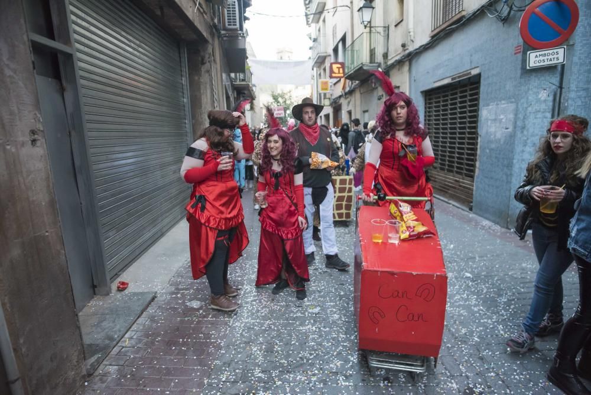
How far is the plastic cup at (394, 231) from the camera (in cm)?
270.9
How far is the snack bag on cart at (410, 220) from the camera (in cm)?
265.0
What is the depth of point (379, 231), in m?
2.73
